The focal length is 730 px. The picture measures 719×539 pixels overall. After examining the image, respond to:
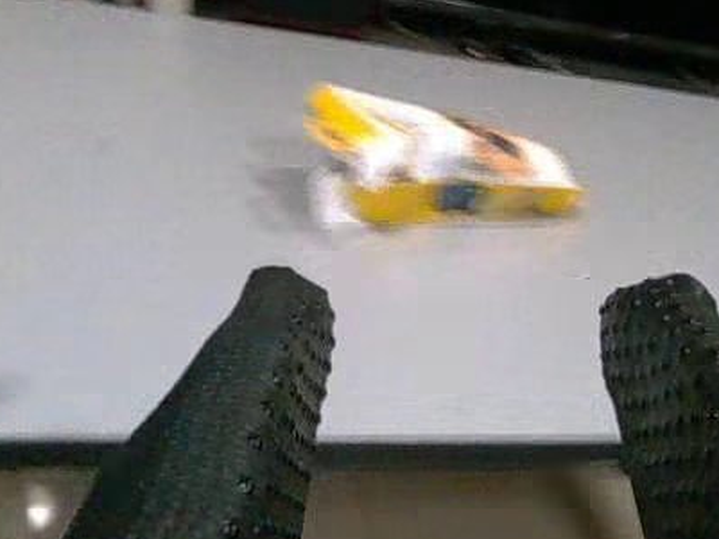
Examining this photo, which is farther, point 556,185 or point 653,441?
point 556,185

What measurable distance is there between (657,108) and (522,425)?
0.674 m

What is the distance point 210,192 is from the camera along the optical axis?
1.486 feet

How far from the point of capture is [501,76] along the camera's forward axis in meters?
0.862

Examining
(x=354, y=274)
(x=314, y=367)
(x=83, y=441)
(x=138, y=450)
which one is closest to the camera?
(x=138, y=450)

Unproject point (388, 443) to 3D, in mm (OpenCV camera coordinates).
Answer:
(11, 67, 285)

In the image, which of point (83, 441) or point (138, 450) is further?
point (83, 441)

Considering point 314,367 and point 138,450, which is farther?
point 314,367

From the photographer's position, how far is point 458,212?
47.8cm

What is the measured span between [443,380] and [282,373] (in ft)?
0.838

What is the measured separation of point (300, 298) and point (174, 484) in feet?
0.112

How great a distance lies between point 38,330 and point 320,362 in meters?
0.249

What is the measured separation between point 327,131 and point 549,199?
0.165 metres

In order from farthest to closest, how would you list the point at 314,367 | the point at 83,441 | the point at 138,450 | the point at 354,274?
the point at 354,274
the point at 83,441
the point at 314,367
the point at 138,450

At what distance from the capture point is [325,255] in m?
0.405

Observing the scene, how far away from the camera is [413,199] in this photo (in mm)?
450

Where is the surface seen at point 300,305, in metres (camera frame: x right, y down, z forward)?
(-0.007, 0.004, 0.090)

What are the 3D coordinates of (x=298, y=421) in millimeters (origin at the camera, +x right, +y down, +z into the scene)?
(-7, 17, 82)

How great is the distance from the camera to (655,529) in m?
0.084

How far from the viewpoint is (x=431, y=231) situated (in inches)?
17.94

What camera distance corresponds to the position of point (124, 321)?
32.6 cm

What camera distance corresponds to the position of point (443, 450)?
289 millimetres

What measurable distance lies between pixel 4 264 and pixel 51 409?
0.354 ft
